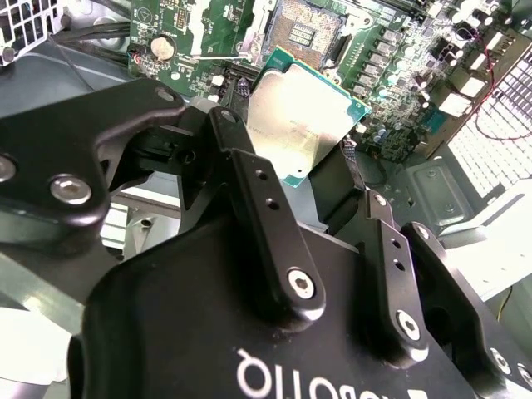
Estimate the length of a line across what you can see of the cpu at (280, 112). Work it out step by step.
Real span ≈ 4.5 cm
Opposite edges: (251, 93), (332, 148)
Span in pixels = √((332 - 251)² + (148 - 93)²) = 98 px
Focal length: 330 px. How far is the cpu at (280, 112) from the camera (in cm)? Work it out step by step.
Distance = focal length × real span / span in pixels = 330 × 4.5 / 98 = 15.2 cm
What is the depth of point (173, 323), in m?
0.06
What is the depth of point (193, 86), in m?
0.32
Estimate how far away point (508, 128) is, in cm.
25.9
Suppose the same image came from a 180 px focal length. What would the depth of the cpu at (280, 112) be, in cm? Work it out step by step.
Distance = focal length × real span / span in pixels = 180 × 4.5 / 98 = 8.3 cm
